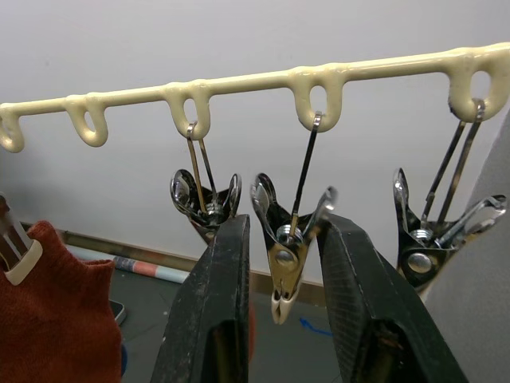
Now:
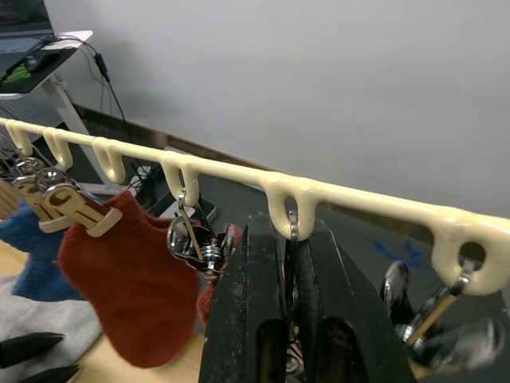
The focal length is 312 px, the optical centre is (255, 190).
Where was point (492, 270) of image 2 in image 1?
on the gripper
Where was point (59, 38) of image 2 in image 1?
out of view
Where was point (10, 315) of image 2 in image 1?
out of view
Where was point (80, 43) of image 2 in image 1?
out of view
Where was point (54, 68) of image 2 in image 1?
out of view
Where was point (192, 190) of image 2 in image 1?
moved
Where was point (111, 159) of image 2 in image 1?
moved
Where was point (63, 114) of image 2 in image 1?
out of view
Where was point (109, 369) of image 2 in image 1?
out of view
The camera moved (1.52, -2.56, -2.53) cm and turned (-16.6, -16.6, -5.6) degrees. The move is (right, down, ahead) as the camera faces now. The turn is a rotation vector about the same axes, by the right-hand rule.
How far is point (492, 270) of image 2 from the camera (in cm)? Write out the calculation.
In image 1: it moves with the camera, so can't triangulate
Depth by eye ≈ 6.8 cm
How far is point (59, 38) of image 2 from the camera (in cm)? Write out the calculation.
In image 1: out of view, so can't triangulate
Depth by eye ≈ 100.1 cm
